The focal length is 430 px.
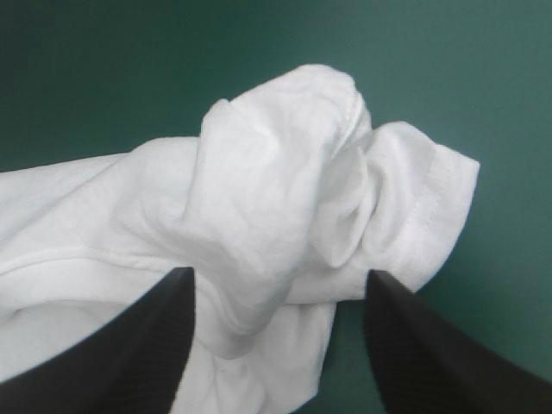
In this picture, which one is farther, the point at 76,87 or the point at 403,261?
the point at 76,87

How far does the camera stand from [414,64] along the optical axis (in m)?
0.192

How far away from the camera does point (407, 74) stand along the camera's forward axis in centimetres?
19.2

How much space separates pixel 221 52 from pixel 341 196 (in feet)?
0.372

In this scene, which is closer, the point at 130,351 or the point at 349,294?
the point at 130,351

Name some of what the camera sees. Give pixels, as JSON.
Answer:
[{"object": "T-shirt", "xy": [276, 181]}]

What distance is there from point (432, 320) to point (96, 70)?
231mm

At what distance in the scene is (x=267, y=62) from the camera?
8.41 inches

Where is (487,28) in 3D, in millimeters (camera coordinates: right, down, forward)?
(90, -67, 183)

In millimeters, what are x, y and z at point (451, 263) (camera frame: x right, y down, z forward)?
(75, 32, 182)

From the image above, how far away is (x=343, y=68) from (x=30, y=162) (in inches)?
7.61

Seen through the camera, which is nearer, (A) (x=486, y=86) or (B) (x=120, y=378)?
(B) (x=120, y=378)

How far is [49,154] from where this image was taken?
0.255 meters

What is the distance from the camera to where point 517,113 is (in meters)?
0.177

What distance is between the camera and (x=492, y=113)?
18.0cm

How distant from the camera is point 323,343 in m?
0.190

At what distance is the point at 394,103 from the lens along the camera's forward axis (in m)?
0.193

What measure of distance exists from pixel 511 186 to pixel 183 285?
141mm
